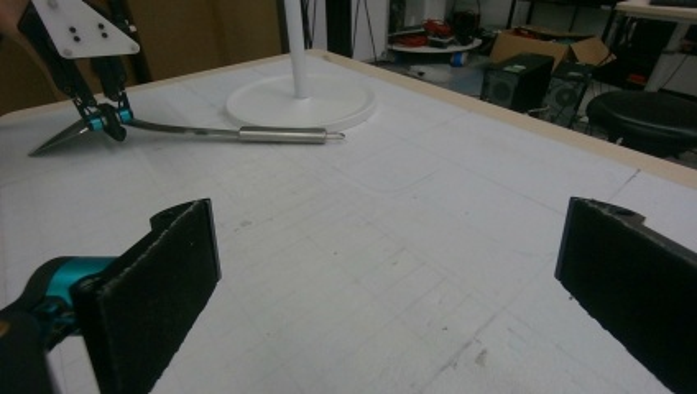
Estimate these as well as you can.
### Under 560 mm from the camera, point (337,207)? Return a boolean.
true

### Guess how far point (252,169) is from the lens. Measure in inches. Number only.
14

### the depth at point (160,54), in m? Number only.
1.68

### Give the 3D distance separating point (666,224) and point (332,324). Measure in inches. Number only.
11

